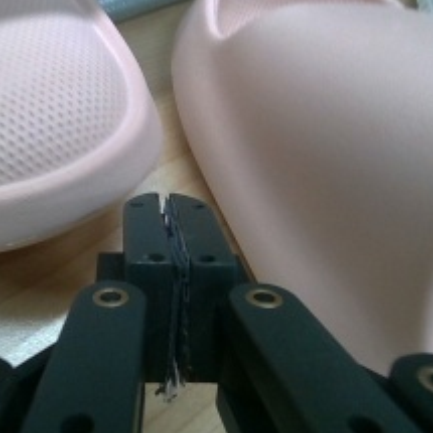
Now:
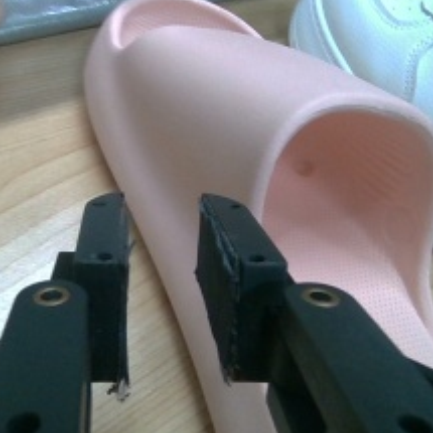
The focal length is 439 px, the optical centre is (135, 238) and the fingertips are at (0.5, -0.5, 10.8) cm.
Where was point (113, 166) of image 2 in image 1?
[216, 185]
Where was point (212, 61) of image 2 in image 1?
[364, 57]
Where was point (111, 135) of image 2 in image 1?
[211, 150]
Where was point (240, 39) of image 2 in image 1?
[395, 17]
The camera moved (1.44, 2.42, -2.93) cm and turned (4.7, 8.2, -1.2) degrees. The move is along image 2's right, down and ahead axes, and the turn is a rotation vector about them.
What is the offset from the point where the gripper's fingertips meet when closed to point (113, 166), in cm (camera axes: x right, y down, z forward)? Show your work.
In image 1: (216, 185)
Lens distortion: small
With the camera's turn undone = (216, 185) rotated by (-4.7, -8.2, 1.2) degrees = (153, 223)
Shift in y = 223 − 166 = 57 px
Pixels from centre = 223 − 238 = -15 px
Depth = (focal length × move down − pixels from centre × move ahead) / shift = (439 × 2.42 − (-15) × (-2.93)) / 57 = (1062.38 − 43.95) / 57 = 1018.43 / 57 = 17.9 cm
Right of the camera = (x − centre x) × depth / focal length = (113 − 135) × 17.9 / 439 = -0.9 cm
Down from the camera = (y − centre y) × depth / focal length = (166 − 238) × 17.9 / 439 = -2.9 cm
Offset = (right, down, depth) − fingertips = (-0.9, -2.9, 17.9) − (0.5, -0.5, 10.8) = (-1.4, -2.4, 7.1) cm
Between the fingers? no
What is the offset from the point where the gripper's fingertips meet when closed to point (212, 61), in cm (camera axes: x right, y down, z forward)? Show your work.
In image 1: (364, 57)
Lens distortion: small
With the camera's turn undone = (364, 57) rotated by (-4.7, -8.2, 1.2) degrees = (287, 111)
Shift in x = 287 − 212 = 75 px
Pixels from centre = 287 − 135 = 152 px
Depth = (focal length × move right − pixels from centre × move ahead) / shift = (439 × 1.44 − 152 × (-2.93)) / 75 = (632.16 − (-445.36)) / 75 = 1077.52 / 75 = 14.4 cm
Right of the camera = (x − centre x) × depth / focal length = (212 − 135) × 14.4 / 439 = 2.5 cm
Down from the camera = (y − centre y) × depth / focal length = (61 − 238) × 14.4 / 439 = -5.8 cm
Offset = (right, down, depth) − fingertips = (2.5, -5.8, 14.4) − (0.5, -0.5, 10.8) = (2.0, -5.3, 3.6) cm
Between the fingers? no
